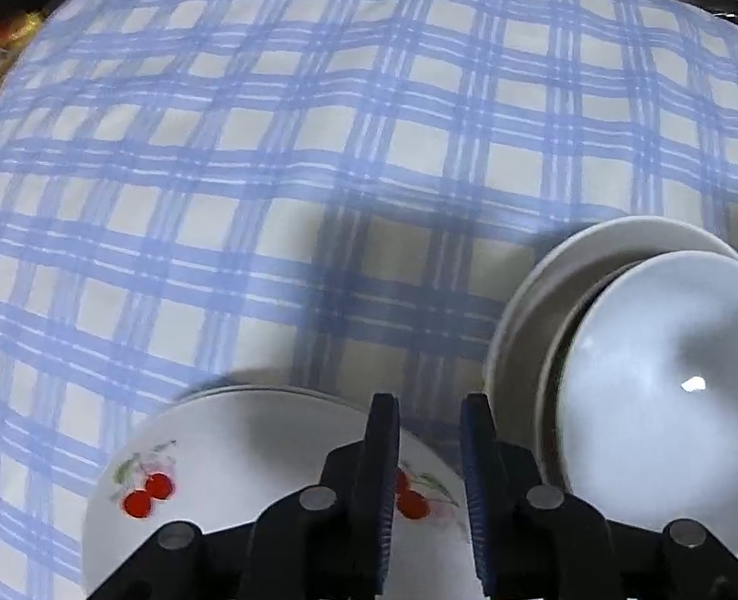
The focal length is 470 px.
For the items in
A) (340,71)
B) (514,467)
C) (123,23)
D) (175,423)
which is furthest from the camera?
(123,23)

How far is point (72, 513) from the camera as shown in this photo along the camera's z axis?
0.652 ft

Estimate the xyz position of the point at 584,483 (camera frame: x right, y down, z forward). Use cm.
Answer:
(7.0, 6.2, 13.4)

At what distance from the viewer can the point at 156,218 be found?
0.23 m

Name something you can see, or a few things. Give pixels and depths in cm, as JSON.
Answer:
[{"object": "blue checked tablecloth", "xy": [362, 100], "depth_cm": 23.8}, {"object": "pale grey bowl", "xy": [680, 402], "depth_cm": 14.4}]

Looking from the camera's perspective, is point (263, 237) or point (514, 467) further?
point (263, 237)

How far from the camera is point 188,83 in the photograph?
10.46 inches

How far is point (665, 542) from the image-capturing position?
0.195 ft

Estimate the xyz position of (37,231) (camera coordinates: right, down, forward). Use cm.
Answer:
(-21.6, -4.2, 24.4)

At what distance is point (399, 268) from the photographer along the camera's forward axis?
214 millimetres

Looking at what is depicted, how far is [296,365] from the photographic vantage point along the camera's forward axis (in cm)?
20.7

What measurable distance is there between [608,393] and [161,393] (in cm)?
19.7

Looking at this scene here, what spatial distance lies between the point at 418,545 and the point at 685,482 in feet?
0.36

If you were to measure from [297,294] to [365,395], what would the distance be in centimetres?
5.5

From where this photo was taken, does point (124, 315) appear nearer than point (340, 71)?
Yes

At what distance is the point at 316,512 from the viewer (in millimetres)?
75

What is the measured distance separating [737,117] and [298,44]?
296 millimetres

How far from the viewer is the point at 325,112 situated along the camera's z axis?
239 mm
